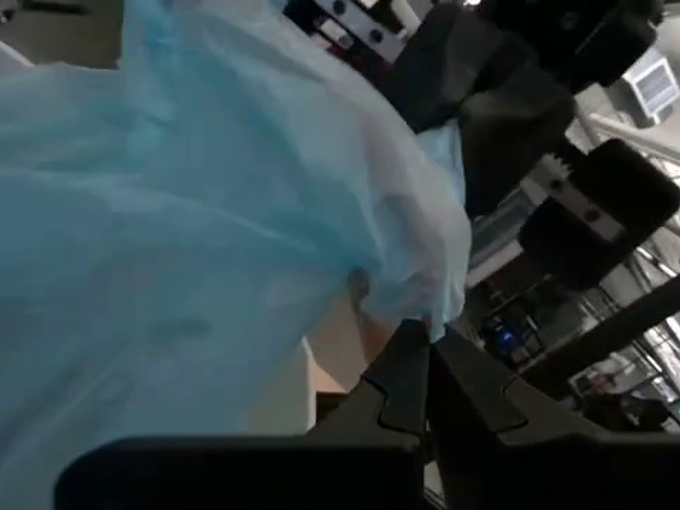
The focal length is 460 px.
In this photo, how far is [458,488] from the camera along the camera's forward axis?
0.075 meters

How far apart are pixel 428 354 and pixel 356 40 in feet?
0.594

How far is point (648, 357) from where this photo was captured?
3.918 m

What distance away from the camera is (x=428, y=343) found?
89mm

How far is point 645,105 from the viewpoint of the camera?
339.6cm

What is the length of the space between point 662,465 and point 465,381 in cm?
3.9

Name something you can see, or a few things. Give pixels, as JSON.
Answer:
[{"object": "light-blue bag", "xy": [186, 241]}]

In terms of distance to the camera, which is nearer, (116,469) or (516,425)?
(116,469)

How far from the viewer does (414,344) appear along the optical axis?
87 millimetres

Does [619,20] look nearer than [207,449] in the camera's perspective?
No

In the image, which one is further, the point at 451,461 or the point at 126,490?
the point at 451,461

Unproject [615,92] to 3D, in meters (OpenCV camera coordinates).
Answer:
(2.320, -1.370, 3.632)

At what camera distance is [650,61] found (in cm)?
327.1

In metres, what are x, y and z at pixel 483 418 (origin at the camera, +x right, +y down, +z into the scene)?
(0.020, 0.022, 0.061)

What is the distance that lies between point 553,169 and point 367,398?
0.585 ft

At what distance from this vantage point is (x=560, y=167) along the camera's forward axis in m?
0.204

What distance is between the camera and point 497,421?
5.9 cm

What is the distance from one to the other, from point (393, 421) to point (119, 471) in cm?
3.4
